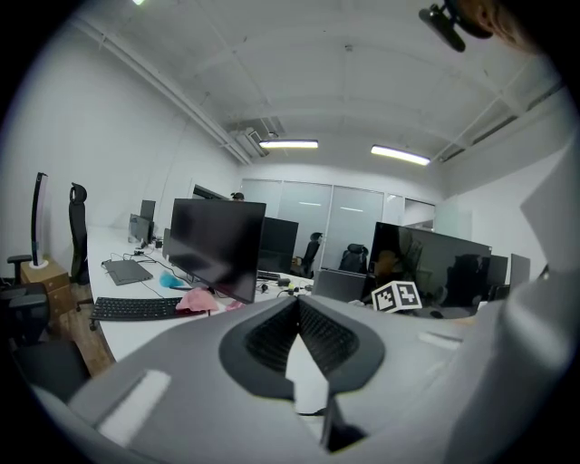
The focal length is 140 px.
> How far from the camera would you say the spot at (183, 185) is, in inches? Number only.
82.0
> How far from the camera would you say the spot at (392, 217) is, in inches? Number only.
100.8
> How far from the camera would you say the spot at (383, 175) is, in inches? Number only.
104.0
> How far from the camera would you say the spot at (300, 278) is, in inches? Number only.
46.0
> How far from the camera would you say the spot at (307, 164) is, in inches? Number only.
119.8
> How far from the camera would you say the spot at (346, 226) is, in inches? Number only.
109.2
